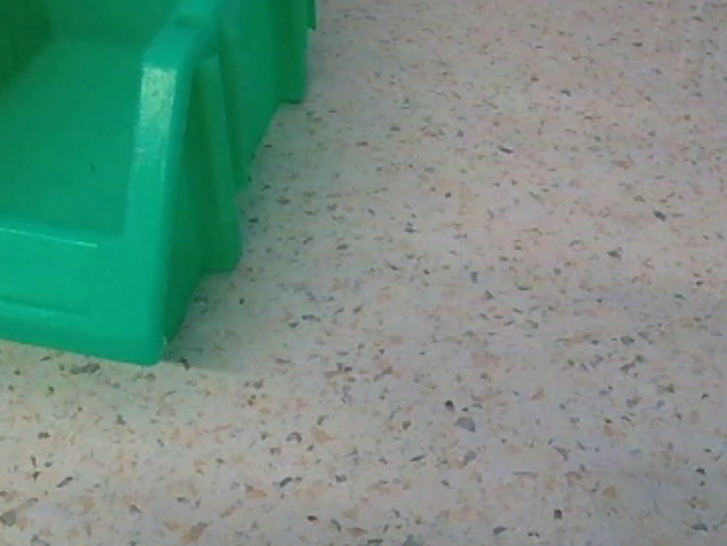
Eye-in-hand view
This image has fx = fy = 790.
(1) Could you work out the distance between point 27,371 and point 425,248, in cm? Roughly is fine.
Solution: 12 cm
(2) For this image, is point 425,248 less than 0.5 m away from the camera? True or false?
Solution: true
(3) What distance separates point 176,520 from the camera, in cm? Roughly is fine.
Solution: 18 cm
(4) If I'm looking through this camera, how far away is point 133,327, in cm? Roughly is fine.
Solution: 18 cm
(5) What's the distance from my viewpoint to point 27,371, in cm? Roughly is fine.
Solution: 21 cm
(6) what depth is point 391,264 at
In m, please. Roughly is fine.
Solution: 0.24 m
